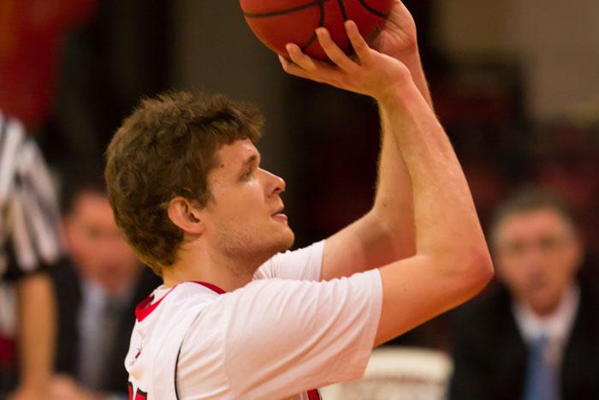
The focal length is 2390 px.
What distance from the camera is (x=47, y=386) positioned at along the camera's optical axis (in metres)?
12.2

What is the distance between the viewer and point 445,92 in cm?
1959

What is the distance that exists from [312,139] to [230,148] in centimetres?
1411

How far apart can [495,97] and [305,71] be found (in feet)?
45.2

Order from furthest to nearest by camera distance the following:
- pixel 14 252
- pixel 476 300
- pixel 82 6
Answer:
pixel 82 6 > pixel 476 300 > pixel 14 252

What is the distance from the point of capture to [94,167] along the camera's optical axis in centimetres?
1584

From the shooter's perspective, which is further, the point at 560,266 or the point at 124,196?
the point at 560,266

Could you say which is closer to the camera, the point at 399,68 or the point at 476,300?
the point at 399,68

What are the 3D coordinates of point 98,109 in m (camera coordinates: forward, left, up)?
(18.47, 1.55, 0.70)

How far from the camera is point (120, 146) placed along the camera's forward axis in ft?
20.2

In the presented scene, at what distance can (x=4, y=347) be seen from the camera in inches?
547

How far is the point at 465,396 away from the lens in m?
11.9

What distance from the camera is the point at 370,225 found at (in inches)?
264

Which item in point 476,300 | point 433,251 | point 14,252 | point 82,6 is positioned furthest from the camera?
point 82,6

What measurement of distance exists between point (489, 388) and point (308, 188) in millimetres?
7848

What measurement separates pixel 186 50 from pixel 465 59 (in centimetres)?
250

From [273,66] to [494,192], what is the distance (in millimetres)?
2956

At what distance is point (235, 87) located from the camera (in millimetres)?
19531

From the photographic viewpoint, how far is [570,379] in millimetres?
11633

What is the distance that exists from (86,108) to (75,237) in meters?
3.91

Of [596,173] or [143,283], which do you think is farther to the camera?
[596,173]

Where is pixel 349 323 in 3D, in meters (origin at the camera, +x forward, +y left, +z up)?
(5.63, -0.12, -0.29)

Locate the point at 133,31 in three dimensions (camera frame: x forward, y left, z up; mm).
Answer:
(19672, 1370, 1388)
